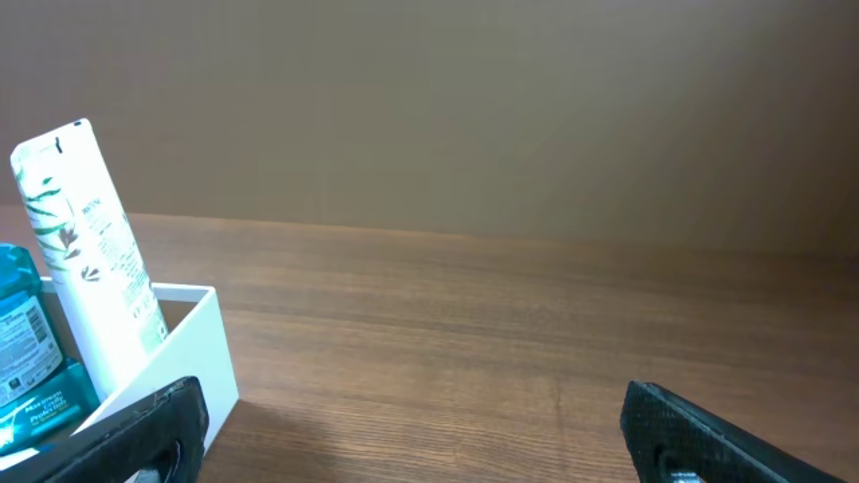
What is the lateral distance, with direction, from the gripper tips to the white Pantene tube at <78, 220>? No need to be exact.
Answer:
Left: 7 in.
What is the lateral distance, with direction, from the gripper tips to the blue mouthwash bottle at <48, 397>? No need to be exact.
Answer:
Left: 10 in.
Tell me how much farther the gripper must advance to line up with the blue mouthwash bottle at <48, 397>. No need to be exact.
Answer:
~6 in.
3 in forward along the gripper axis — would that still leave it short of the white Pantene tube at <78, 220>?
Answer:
Yes.
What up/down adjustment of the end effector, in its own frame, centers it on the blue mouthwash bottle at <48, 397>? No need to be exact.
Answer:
Down: 6 in.
